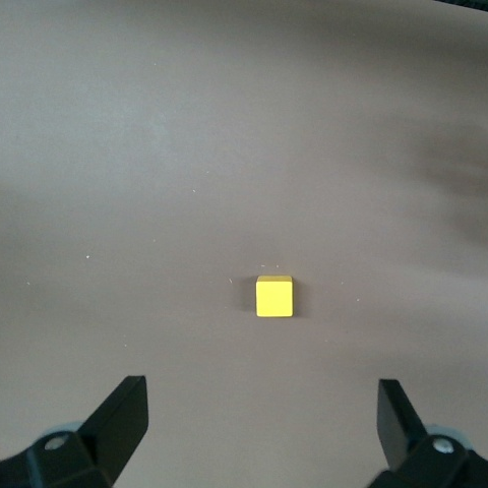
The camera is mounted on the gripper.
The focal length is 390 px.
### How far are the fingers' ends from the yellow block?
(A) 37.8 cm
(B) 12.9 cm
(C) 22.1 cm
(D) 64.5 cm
(A)

